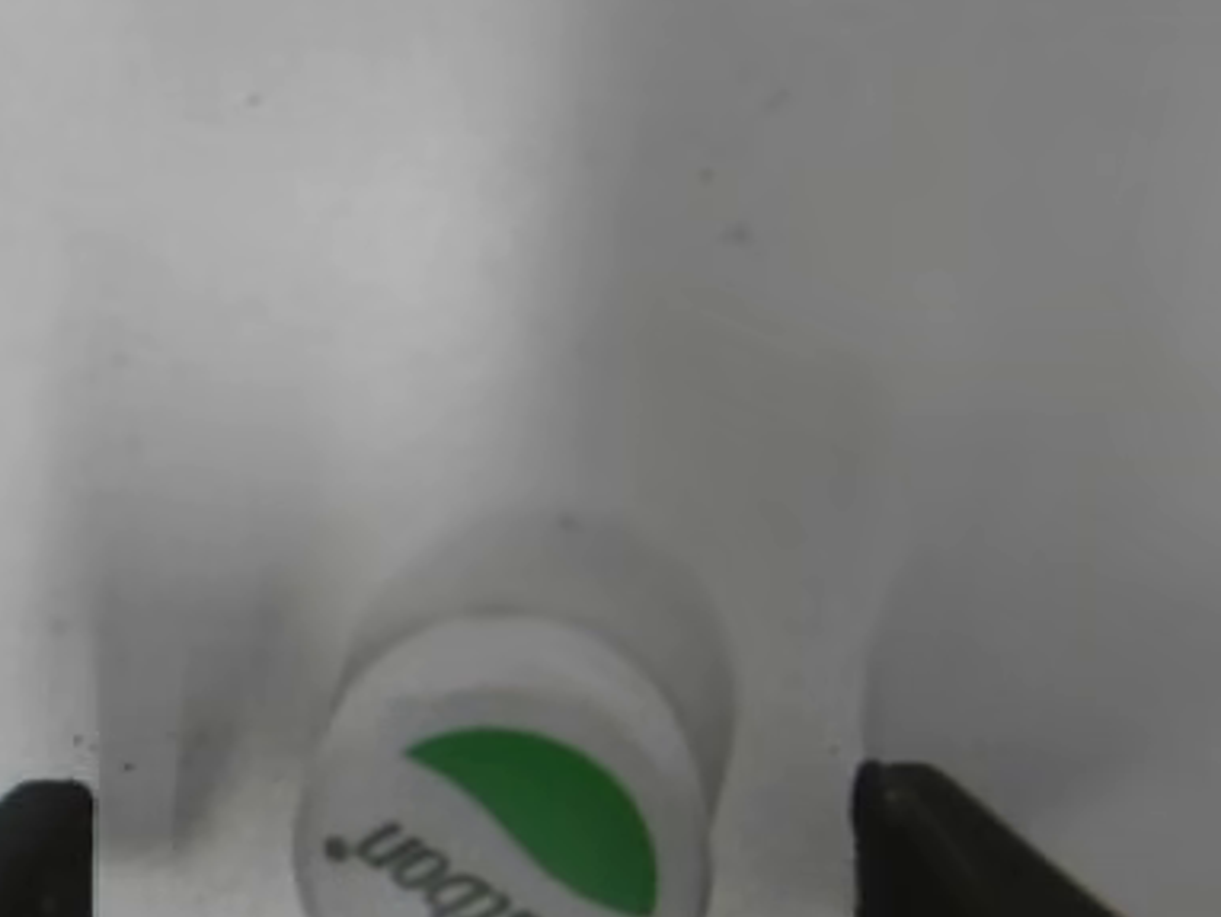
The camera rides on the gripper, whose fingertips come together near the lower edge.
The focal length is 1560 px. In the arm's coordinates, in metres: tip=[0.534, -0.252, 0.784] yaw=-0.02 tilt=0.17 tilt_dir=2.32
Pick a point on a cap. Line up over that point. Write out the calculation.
Cap: at (503, 822)
Going straight down, the gripper lands at: (474, 898)
Offset right in the image ≈ 0.003 m
Offset up in the image ≈ 0.011 m
Image right, in the arm's axes = (cos(yaw), sin(yaw)) = (cos(-0.02), sin(-0.02)) = (1.000, -0.020)
Image up, in the arm's axes = (-sin(yaw), cos(yaw)) = (0.020, 1.000)
Move = offset right × image right + offset up × image up = 0.003 × (1.000, -0.020) + 0.011 × (0.020, 1.000) = (0.003, 0.011) m
Target = tip + move = (0.534, -0.252) + (0.003, 0.011) = (0.537, -0.241) m
Distance to move = √(0.003² + 0.011²) = 0.011 m
Lined up before the move (within 0.02 m)? 0.011 < 0.02, so yes
